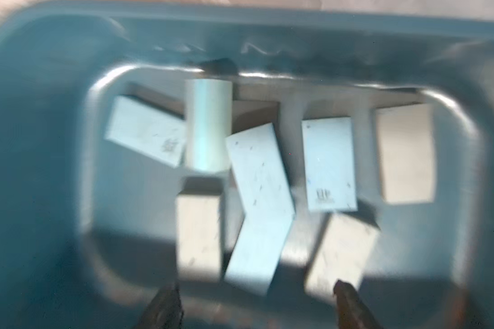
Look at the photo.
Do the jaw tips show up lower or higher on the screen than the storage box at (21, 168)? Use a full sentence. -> The jaw tips are lower in the image.
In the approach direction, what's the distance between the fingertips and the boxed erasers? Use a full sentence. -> In the gripper's forward direction, the gap from the tips to the boxed erasers measures 6.9cm.
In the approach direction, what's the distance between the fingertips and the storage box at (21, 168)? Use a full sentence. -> In the gripper's forward direction, the gap from the tips to the storage box measures 6.2cm.
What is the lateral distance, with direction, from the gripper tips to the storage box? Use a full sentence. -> For the fingers to line up with the storage box, the hand should shift 11.7cm to the left.
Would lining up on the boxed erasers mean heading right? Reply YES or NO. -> YES.
